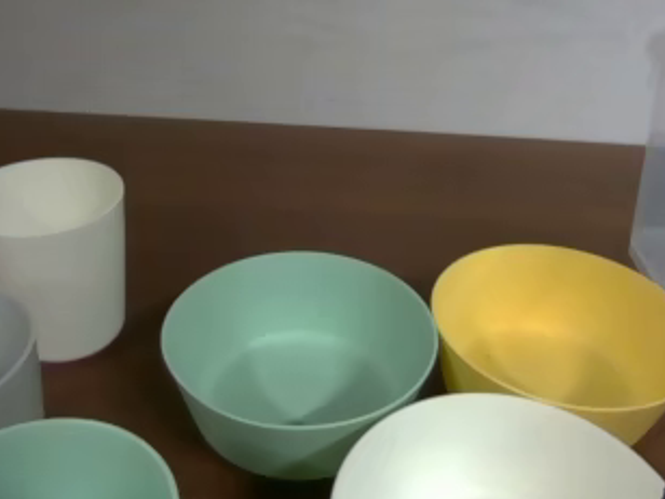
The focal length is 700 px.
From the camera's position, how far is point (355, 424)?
10.54 inches

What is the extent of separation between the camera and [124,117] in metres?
0.629

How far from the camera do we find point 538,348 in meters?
0.371

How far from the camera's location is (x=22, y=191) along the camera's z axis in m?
0.360

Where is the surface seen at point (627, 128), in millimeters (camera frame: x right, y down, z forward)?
(253, -104, 598)

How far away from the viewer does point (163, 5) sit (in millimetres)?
578

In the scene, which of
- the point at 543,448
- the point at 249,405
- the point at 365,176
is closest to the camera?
the point at 543,448

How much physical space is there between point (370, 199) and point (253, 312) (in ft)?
0.587

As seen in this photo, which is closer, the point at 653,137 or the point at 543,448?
the point at 543,448

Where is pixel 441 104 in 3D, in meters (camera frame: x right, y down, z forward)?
(0.094, -0.124, 0.602)

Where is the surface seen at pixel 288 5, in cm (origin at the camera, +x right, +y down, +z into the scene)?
(-3.6, -19.9, 56.9)

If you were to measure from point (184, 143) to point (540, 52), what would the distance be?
304mm

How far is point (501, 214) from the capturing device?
49.9 centimetres

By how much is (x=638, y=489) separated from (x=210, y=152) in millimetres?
419

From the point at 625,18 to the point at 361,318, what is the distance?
0.363 meters

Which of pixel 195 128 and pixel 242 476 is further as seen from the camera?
pixel 195 128

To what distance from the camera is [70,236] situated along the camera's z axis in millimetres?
313

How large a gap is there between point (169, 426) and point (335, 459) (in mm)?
88

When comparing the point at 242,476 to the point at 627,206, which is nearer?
the point at 242,476

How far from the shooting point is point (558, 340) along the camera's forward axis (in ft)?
1.223

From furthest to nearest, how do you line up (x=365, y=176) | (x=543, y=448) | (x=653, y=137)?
(x=365, y=176) > (x=653, y=137) > (x=543, y=448)

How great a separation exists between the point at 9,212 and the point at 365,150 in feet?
1.002

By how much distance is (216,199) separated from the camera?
1.662ft
